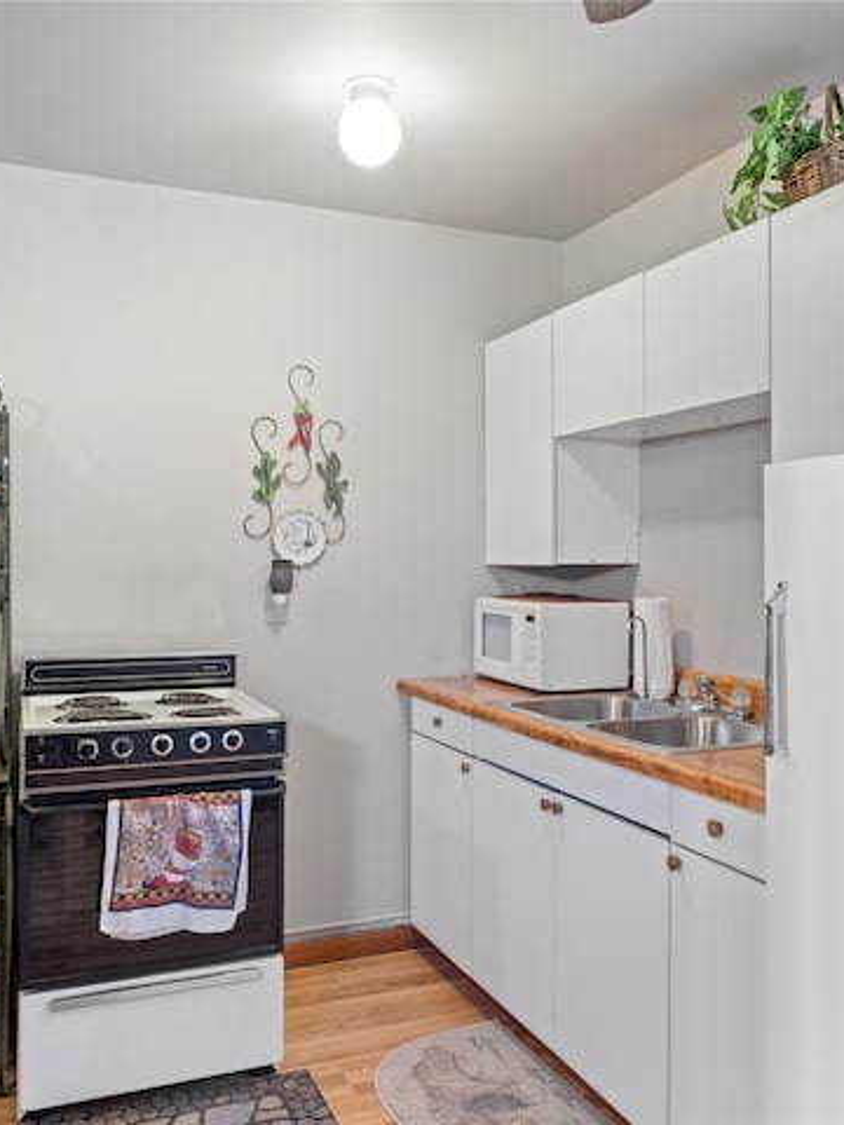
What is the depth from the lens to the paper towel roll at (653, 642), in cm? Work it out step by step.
Opposite edges: (652, 596), (654, 700)
Physical size across the line of sight ≈ 31.4 cm
Apparent size = √((654 - 652)² + (700 - 596)²) = 104 px
Focal length ≈ 1000 px
Distance = focal length × physical size / apparent size = 1000 × 31.4 / 104 = 301.9 cm
